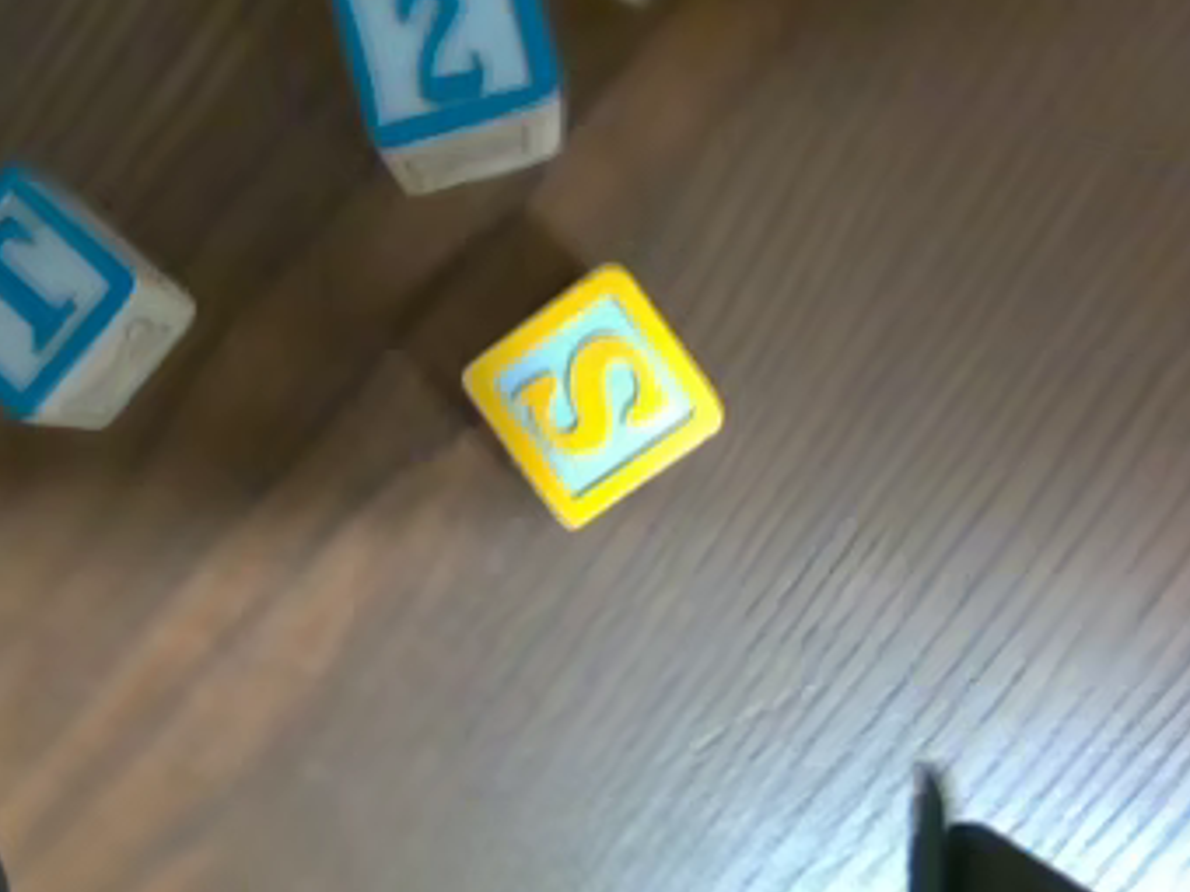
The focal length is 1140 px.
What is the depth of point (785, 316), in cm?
20.0
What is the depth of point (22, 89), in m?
0.210
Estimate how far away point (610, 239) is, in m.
0.203
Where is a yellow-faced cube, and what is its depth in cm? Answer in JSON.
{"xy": [593, 393], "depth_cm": 17.3}
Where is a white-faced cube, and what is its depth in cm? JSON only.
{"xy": [50, 309], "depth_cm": 18.0}
